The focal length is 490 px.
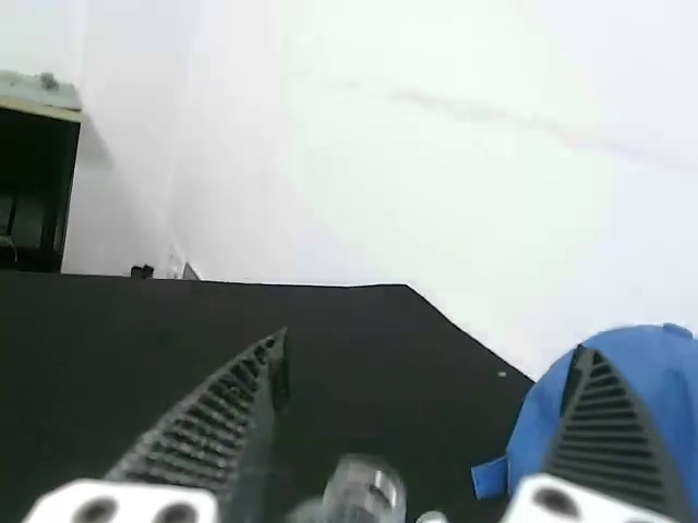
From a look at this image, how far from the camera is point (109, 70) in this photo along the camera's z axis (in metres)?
1.455

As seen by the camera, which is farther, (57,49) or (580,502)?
(57,49)

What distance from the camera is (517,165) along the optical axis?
0.517 metres

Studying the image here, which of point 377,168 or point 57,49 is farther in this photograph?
point 57,49

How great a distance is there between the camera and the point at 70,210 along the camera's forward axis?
5.248 ft

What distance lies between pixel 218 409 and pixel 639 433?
0.077 meters

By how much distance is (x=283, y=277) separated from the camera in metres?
0.880

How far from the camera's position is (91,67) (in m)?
1.474

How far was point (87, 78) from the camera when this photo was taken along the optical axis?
1.486 m

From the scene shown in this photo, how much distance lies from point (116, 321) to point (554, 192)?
1.325 ft

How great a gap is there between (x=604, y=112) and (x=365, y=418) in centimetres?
34.6

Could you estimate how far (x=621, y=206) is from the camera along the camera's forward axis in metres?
0.431

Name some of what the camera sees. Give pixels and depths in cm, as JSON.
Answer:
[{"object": "white wall", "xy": [458, 131], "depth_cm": 58.2}]

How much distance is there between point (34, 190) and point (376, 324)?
57.86 inches

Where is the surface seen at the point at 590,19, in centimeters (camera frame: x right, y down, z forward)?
(23.2, -22.3, 46.5)

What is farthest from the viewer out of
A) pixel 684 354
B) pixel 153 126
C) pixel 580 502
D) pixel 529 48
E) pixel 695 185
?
pixel 153 126

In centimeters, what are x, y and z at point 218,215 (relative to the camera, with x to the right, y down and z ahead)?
(-28.3, -9.4, 113.0)

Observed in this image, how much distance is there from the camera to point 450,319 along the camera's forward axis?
1.870 ft
